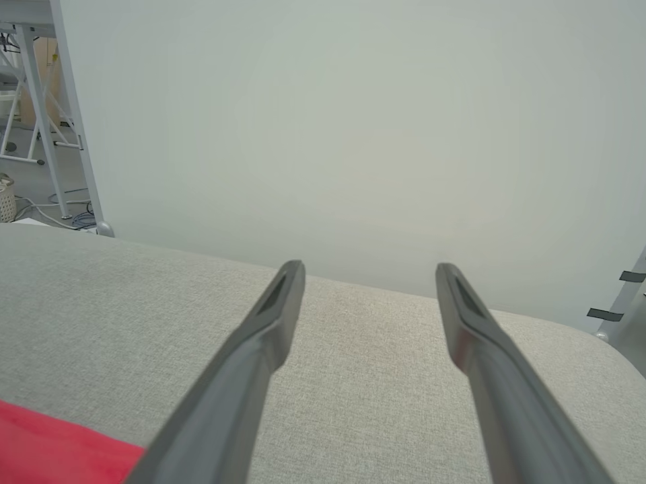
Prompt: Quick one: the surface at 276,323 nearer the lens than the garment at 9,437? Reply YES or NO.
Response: YES

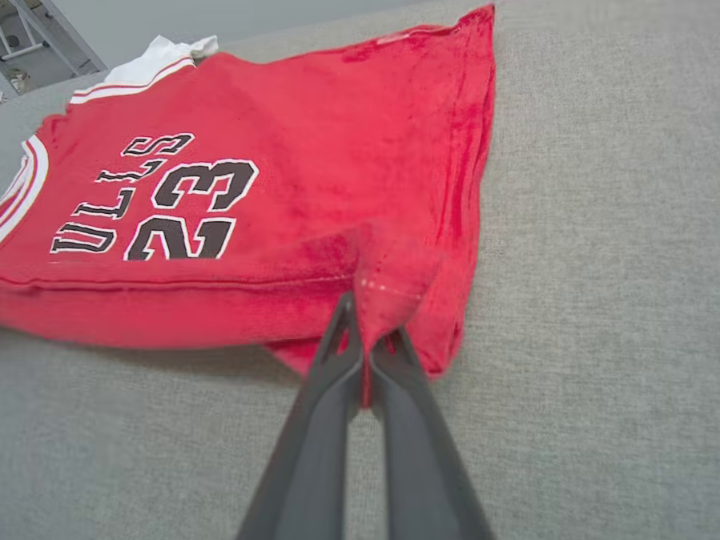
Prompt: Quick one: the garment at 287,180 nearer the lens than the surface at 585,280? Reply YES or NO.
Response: NO

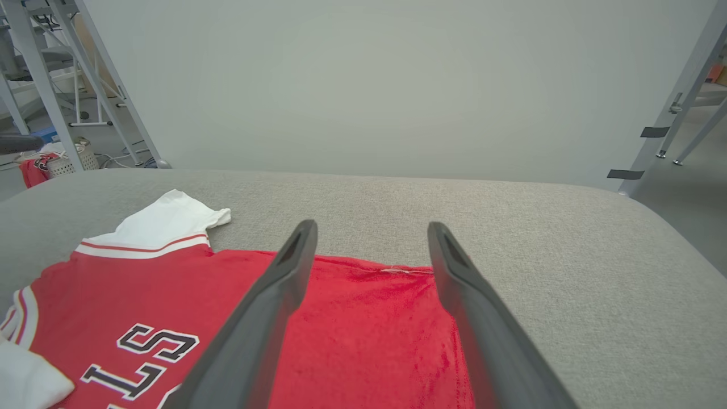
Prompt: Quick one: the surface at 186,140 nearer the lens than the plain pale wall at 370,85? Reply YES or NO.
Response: NO

